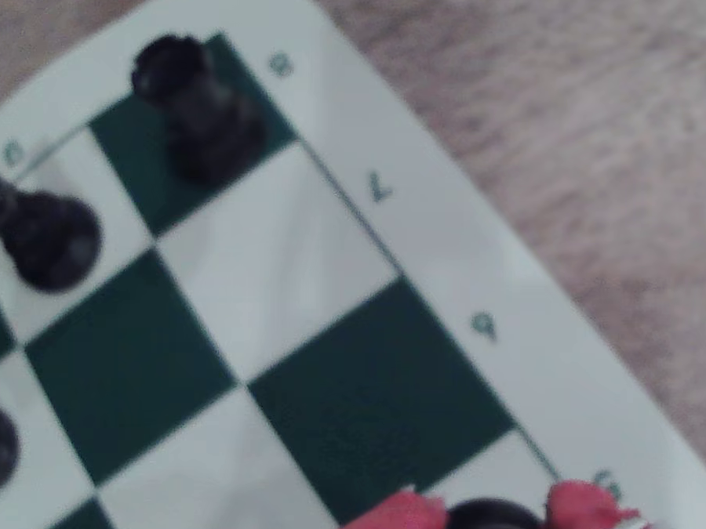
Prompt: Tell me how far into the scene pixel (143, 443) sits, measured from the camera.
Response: 7.3 inches

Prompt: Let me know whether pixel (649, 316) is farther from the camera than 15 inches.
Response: no

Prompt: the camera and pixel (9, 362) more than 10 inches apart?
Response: no

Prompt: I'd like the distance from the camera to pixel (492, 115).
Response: 7.7 inches

